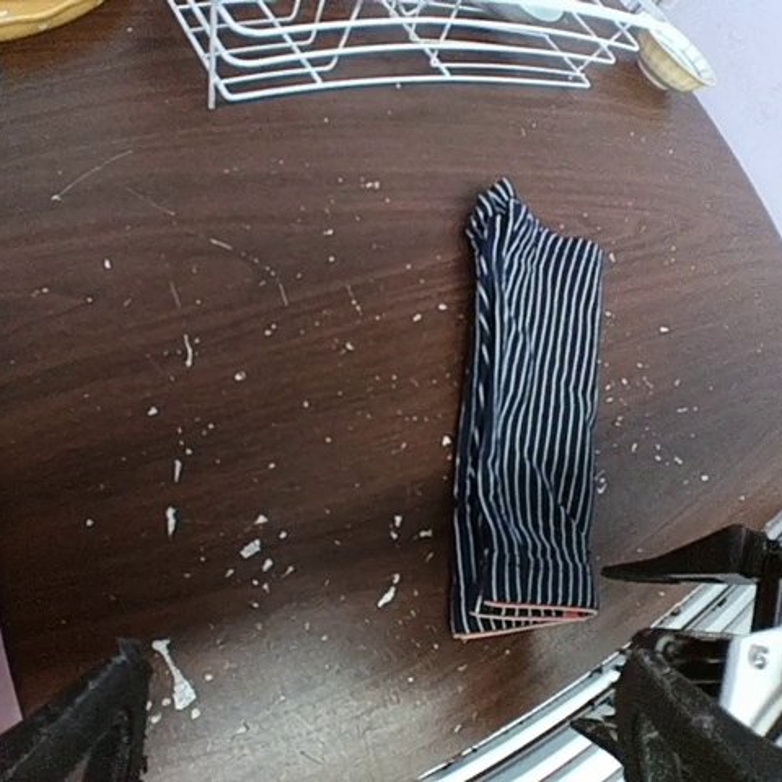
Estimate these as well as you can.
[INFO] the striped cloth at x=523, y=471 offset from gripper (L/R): 7.5 centimeters to the right
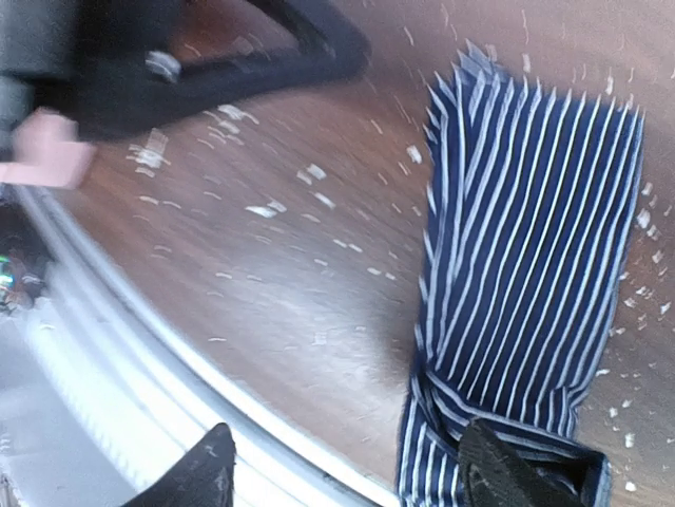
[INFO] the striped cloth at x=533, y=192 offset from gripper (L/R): 8.7 centimeters to the right
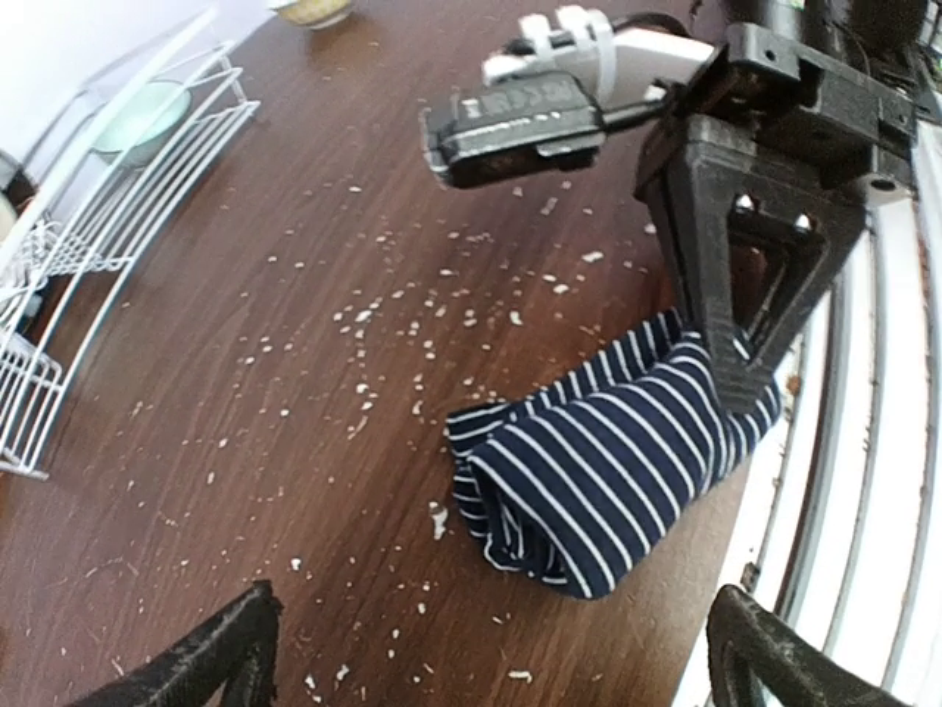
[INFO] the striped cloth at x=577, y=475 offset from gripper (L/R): 2.3 centimeters to the right
